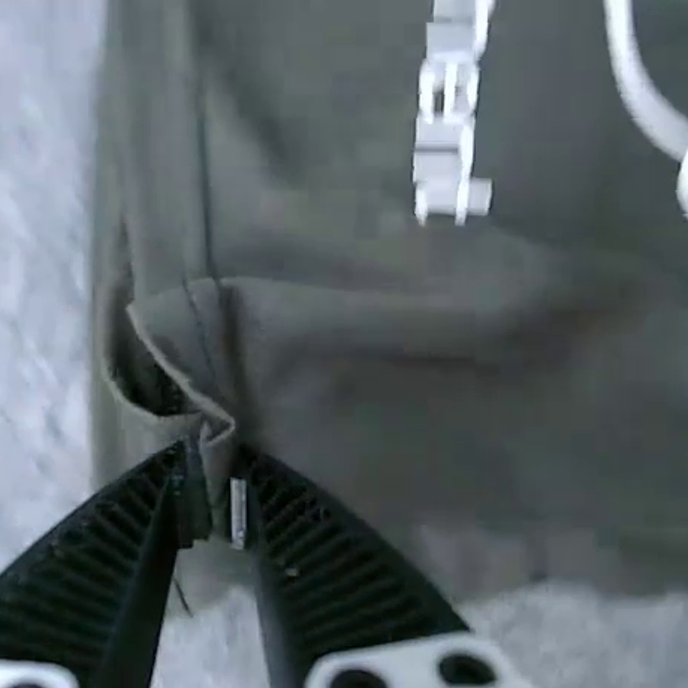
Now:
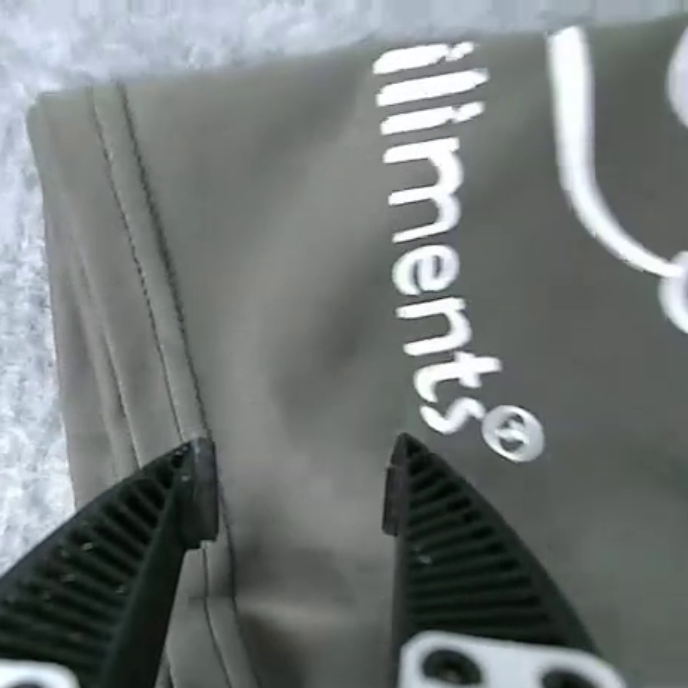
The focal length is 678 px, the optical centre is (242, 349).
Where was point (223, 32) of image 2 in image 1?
out of view
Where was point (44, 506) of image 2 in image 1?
[63, 434]
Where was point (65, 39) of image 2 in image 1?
out of view
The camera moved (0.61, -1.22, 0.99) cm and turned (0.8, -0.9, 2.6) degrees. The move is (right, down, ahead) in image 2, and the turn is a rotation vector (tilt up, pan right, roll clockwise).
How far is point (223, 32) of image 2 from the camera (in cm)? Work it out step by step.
In image 1: out of view, so can't triangulate
Depth ≈ 14.5 cm
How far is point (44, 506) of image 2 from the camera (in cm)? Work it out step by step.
In image 1: (63, 434)
Lens distortion: small
With the camera's turn undone = (63, 434) rotated by (-0.8, 0.9, -2.6) degrees = (78, 451)
Shift in y = 451 - 506 = -55 px
Pixels from centre = 451 - 349 = 102 px
Depth = (focal length * move down - pixels from centre * move ahead) / shift = (678 * (-1.22) - 102 * 0.99) / (-55) = (-827.16 - 100.98) / (-55) = -928.14 / (-55) = 16.9 cm
